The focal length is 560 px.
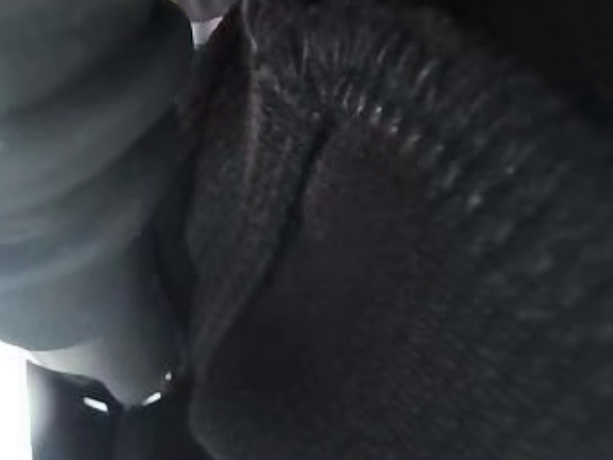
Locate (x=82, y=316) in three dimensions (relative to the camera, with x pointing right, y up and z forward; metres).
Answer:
(-0.028, -0.011, 0.067)

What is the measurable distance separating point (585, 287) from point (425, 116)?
0.063ft

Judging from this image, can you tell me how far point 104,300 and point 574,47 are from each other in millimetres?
54

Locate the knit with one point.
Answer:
(478,321)

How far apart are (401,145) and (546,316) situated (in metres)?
0.020

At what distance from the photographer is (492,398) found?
49 millimetres

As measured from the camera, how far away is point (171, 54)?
0.213 feet

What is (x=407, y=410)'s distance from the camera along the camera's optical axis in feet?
0.185

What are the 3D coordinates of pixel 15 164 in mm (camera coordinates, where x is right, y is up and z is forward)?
(-30, 7, 56)

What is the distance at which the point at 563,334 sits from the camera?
46 millimetres

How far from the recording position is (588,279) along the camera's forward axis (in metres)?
0.046

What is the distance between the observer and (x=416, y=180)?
0.185 feet

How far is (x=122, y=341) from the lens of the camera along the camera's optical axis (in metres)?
0.076

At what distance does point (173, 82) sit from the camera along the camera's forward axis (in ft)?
0.212
